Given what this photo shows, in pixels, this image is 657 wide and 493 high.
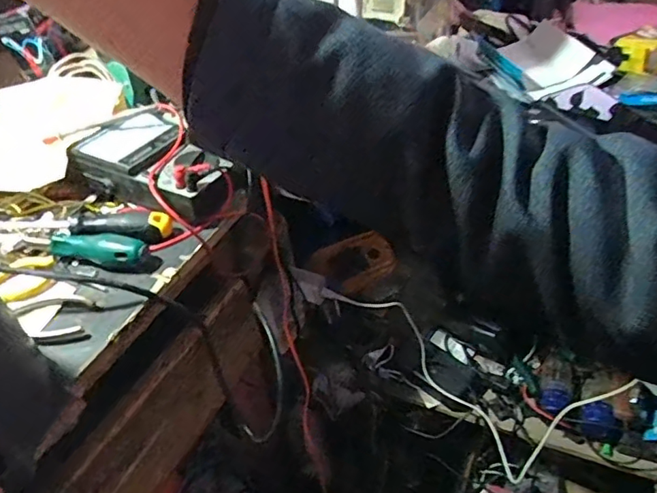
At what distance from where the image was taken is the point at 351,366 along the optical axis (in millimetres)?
850

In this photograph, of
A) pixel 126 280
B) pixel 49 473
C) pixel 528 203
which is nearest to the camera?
pixel 528 203

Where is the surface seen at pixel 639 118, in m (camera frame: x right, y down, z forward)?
(0.332, -0.137, 0.580)

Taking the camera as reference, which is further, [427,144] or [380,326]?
[380,326]

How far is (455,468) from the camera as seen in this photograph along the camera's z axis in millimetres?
980

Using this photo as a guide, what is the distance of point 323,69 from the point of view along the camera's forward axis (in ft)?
0.87

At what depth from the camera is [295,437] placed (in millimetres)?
958

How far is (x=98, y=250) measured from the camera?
50.7 centimetres

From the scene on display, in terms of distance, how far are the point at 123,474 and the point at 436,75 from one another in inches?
17.40

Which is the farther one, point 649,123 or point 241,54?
point 649,123

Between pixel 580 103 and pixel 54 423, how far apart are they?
1.933 ft

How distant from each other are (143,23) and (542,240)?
0.696ft

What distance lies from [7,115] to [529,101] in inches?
22.65

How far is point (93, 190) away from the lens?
0.58 meters

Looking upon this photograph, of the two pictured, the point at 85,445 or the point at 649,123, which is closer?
the point at 85,445

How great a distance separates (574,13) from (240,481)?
233.9 centimetres

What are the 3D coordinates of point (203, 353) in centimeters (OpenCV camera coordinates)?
(-12.4, 10.6, 54.8)

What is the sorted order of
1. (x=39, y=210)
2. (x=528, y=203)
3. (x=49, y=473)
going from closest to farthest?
(x=528, y=203) < (x=49, y=473) < (x=39, y=210)

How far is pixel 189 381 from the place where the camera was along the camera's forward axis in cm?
54.0

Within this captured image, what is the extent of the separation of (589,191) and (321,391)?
68.9cm

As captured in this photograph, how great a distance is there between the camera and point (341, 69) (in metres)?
0.27

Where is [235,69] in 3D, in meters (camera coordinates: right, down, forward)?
(-0.045, -0.086, 0.268)

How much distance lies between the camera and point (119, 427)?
48.7 centimetres
